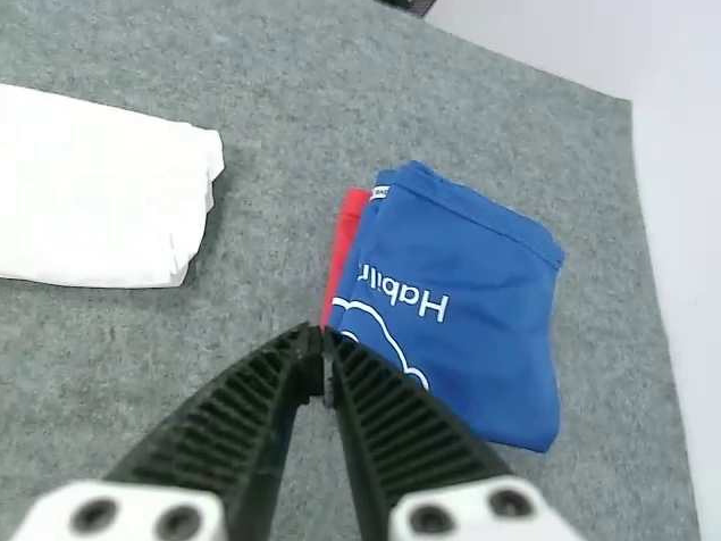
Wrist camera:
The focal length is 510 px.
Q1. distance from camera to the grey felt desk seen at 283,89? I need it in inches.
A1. ~17.3 in.

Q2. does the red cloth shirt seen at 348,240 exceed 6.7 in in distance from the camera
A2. Yes.

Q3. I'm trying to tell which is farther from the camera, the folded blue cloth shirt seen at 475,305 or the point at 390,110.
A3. The point at 390,110.

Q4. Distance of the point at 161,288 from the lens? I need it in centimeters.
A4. ~34.6 cm.

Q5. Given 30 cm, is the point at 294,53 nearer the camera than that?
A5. No.

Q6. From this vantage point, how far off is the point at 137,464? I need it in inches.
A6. ~3.3 in.

